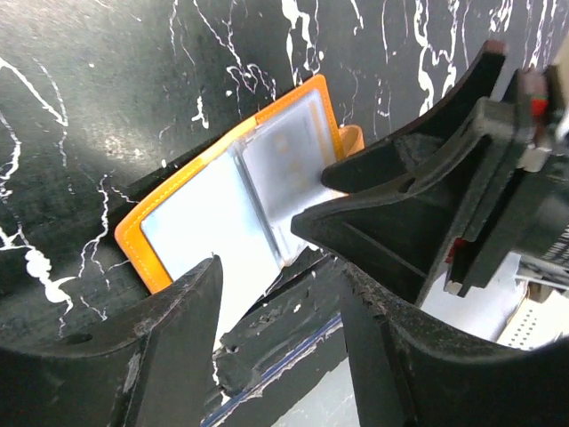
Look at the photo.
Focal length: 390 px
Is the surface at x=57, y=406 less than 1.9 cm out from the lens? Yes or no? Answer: No
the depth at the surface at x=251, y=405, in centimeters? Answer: 28.9 cm
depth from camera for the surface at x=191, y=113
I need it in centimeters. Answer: 19.1 cm
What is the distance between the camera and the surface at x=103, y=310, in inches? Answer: 7.4 in
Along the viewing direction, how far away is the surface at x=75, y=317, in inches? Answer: 7.1 in
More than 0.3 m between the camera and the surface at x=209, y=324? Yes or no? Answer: No
